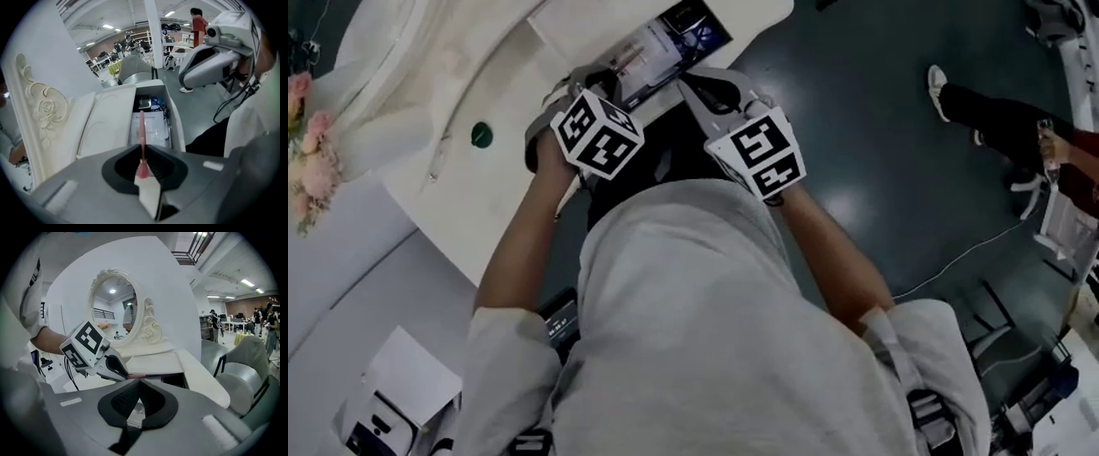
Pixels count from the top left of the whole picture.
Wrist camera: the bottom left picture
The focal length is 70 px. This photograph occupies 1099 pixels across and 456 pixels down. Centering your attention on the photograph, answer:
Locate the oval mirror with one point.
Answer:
(115, 305)

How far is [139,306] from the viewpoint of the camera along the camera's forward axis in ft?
1.368

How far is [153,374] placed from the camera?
0.216 meters

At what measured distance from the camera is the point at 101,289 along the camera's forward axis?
461 mm

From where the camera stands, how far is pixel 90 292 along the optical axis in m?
0.433

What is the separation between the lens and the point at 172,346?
35.2cm

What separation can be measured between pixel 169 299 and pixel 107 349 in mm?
497

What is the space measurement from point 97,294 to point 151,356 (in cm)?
74.5

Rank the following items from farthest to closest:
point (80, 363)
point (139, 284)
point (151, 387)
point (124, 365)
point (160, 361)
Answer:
1. point (139, 284)
2. point (160, 361)
3. point (124, 365)
4. point (80, 363)
5. point (151, 387)

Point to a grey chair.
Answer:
(245,367)

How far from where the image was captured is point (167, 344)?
0.398 metres

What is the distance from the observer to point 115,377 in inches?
6.57

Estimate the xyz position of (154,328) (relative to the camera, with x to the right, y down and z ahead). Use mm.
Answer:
(98, -116, 442)

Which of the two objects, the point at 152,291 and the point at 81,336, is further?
the point at 152,291

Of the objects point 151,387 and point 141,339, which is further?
point 141,339

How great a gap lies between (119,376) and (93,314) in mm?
665

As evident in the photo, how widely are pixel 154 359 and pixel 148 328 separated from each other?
0.235 m

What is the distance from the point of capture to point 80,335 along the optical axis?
8.9 cm

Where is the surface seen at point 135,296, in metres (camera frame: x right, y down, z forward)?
(-0.034, -0.360, 0.423)
